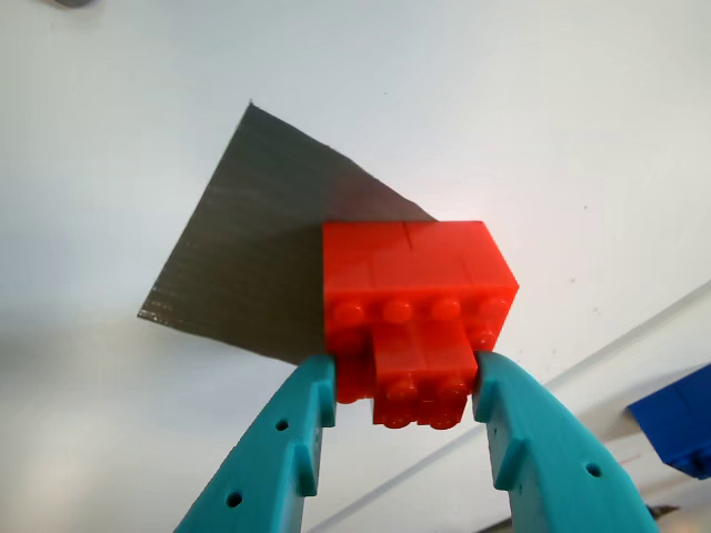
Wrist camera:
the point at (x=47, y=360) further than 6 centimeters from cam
Yep
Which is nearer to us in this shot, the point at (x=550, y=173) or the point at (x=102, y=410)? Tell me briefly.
the point at (x=550, y=173)
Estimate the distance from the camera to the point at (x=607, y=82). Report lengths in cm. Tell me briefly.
6.0 centimeters or so.
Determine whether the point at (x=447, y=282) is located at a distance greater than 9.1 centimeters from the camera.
Nope
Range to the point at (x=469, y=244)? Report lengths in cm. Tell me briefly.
It's 6.7 centimeters away.
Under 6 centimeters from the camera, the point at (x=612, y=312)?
Nope
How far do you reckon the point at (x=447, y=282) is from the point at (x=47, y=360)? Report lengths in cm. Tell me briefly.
They're about 9.1 centimeters apart.
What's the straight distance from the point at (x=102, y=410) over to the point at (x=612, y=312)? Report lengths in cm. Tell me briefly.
Roughly 13.2 centimeters.
